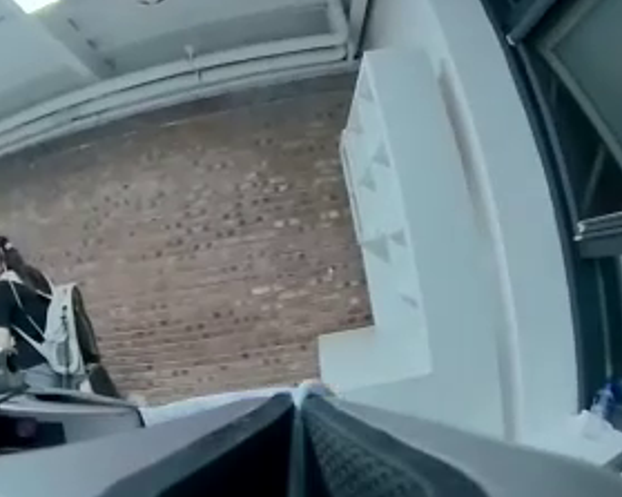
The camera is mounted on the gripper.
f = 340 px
### From where this photo was taken, how far away is pixel <230, 277> in metres?
2.19

### Give the range difference of pixel <241, 230> relative to pixel <522, 81>. Use metres.
1.13

### is pixel <360, 255> nearer to camera compared to pixel <119, 417>
(Y/N)
N

### How far away from the viewer does pixel <63, 270> sit in metres?
2.18

### Depth of pixel <67, 161> from the viewer in metres?
2.24

### Measure pixel <119, 417> to pixel <360, 255>, straight line. Use metres.
2.06

### Not the pixel distance, the real one: how far is pixel <67, 161> from pixel <241, 230> in metres?
1.57

### What's the spatial distance between pixel <522, 81> and pixel <63, 270> in metres?
3.01

